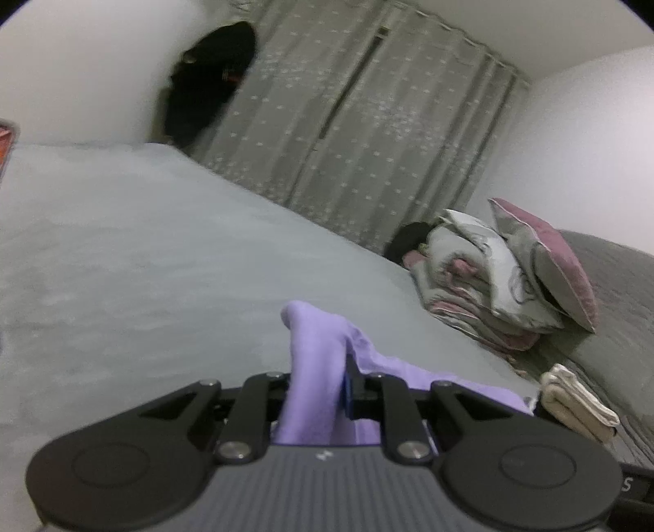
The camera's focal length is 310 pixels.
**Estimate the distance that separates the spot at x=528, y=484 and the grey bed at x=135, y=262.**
approx 18.4 in

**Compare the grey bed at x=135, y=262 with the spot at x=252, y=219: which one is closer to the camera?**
That would be the grey bed at x=135, y=262.

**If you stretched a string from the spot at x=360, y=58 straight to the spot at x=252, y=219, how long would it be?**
Close to 81.6 in.

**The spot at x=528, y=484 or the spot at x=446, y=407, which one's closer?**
The spot at x=528, y=484, it seems.

